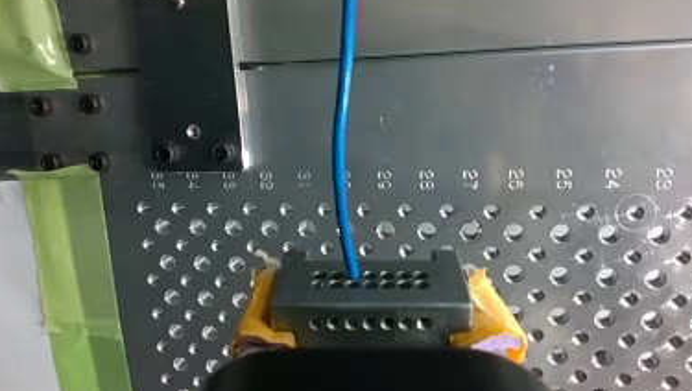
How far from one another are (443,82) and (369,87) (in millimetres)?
33

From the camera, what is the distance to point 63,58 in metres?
0.288

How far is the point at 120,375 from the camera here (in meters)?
0.326

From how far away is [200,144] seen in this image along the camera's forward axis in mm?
277

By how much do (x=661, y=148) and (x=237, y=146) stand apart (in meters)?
0.189

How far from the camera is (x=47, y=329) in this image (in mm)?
331

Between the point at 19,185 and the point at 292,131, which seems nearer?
the point at 292,131

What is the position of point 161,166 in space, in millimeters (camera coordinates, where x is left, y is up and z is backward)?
(93, 14, -284)

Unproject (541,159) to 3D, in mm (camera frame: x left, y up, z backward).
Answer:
(-86, 16, -243)

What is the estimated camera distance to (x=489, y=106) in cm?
24.4

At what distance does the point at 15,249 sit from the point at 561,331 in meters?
0.301

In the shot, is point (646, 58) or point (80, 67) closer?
point (646, 58)

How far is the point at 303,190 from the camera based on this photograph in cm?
27.4

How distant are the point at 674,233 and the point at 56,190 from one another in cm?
30.8

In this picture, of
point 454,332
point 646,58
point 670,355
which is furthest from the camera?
point 670,355

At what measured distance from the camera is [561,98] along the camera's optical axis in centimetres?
23.6

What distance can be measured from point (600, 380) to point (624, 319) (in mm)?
33

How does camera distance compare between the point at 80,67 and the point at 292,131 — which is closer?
the point at 292,131

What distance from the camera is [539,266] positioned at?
253 millimetres

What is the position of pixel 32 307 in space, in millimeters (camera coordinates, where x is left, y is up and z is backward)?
(185, -66, -332)

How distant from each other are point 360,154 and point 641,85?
0.122m

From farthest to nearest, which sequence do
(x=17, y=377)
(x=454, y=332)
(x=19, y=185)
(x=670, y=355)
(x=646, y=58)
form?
(x=17, y=377) → (x=19, y=185) → (x=670, y=355) → (x=646, y=58) → (x=454, y=332)

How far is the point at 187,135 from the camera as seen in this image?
10.94 inches
